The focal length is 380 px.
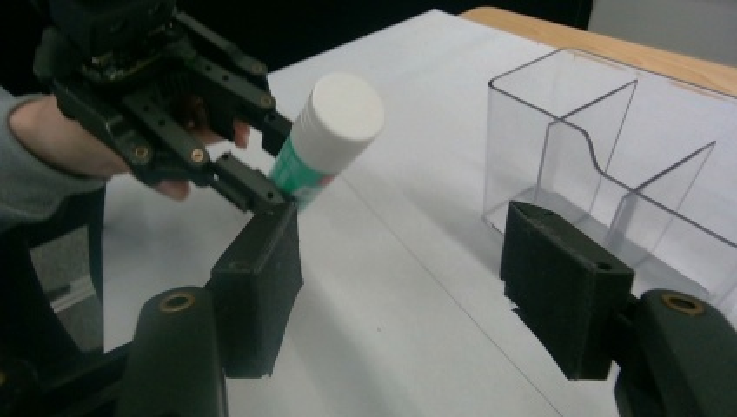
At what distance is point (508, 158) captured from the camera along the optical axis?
0.21 metres

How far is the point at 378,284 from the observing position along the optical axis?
0.790 feet

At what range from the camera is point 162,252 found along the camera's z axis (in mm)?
296

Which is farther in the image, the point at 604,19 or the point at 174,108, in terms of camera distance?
the point at 604,19

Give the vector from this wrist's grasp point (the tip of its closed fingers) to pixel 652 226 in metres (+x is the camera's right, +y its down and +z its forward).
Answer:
(0.100, 0.001, 0.031)

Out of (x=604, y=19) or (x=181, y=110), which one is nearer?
(x=181, y=110)

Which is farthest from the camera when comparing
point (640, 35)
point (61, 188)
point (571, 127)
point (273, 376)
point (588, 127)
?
point (640, 35)

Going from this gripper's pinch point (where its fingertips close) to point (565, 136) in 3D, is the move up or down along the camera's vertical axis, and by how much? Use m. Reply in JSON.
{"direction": "up", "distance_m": 0.038}

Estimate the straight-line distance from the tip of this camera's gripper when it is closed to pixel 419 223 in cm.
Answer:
16.2

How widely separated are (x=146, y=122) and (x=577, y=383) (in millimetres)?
232

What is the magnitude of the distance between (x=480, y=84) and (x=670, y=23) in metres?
1.59

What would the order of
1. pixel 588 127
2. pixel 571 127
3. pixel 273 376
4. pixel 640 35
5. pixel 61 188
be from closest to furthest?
pixel 571 127
pixel 588 127
pixel 273 376
pixel 61 188
pixel 640 35

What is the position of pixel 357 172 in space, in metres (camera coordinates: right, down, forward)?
(-0.009, -0.030, 0.326)

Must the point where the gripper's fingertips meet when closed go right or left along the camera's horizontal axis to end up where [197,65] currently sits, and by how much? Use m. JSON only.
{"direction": "left", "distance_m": 0.093}

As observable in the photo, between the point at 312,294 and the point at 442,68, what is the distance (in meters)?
0.32

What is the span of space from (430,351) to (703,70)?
0.42 meters

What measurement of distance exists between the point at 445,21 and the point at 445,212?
381 mm

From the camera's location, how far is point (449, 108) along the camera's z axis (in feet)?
1.23

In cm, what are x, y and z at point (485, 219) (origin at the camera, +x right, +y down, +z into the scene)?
(8.1, 0.8, 25.9)

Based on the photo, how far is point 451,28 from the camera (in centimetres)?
51.8

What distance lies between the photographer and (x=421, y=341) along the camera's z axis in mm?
208

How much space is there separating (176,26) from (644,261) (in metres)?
0.24

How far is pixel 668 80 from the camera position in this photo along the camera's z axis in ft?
0.56

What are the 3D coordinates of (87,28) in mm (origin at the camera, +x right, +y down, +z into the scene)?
(-114, -73, 153)

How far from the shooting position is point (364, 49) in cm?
51.3

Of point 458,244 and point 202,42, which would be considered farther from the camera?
point 458,244

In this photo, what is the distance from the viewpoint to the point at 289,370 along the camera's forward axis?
210mm
